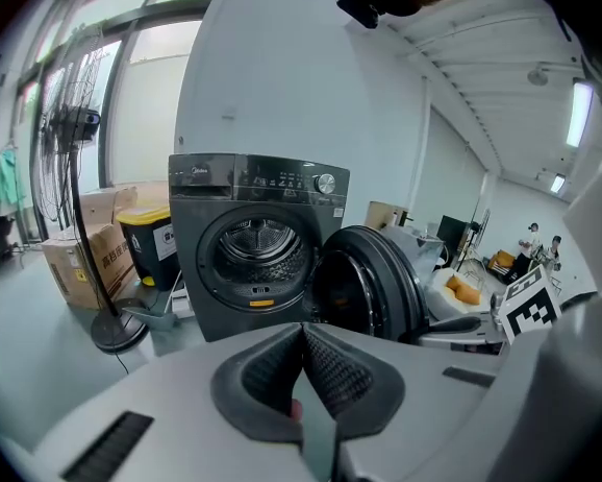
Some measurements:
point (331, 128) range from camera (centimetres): 117.6
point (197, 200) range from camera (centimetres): 42.9
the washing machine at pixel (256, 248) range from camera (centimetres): 60.7
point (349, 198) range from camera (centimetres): 148.4
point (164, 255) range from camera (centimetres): 89.5
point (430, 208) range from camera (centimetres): 216.2
